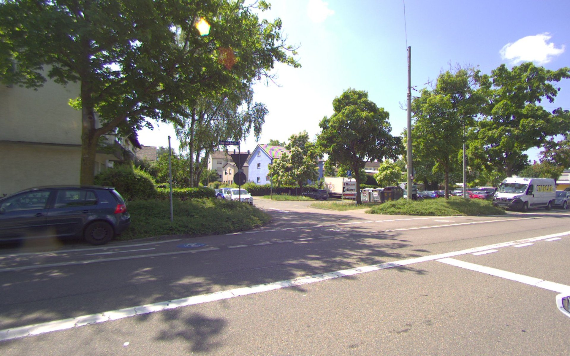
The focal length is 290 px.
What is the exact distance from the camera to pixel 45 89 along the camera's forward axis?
14.7 m

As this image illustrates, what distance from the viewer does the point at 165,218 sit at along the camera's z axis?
9.41 meters

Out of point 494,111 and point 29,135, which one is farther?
point 494,111

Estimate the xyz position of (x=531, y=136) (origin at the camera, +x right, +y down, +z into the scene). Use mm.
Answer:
(21551, -3722, 25738)

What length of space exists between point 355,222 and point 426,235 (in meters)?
3.24

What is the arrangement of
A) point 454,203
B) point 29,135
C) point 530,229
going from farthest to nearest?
point 454,203 → point 29,135 → point 530,229

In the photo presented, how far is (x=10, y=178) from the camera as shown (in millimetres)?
14199

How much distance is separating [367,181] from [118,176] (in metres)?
52.8

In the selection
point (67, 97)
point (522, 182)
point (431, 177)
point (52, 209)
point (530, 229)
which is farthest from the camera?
point (431, 177)

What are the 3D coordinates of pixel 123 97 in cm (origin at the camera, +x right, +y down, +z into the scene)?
(-517, -251, 923)

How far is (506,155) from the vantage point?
25.1m

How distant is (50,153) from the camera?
1481 cm

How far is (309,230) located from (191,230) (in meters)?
3.79

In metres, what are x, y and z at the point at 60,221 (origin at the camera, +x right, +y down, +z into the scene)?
(-5.61, 0.99, 7.24)

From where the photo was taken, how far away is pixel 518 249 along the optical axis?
683 centimetres

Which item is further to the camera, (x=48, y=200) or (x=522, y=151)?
(x=522, y=151)

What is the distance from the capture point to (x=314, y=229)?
32.6 feet

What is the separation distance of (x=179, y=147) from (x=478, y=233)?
19.8m

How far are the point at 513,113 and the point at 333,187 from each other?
23.9 m

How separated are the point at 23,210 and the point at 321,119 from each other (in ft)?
69.1

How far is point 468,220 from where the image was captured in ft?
41.6

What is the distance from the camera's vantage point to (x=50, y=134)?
14.8m

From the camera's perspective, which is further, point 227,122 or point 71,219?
point 227,122
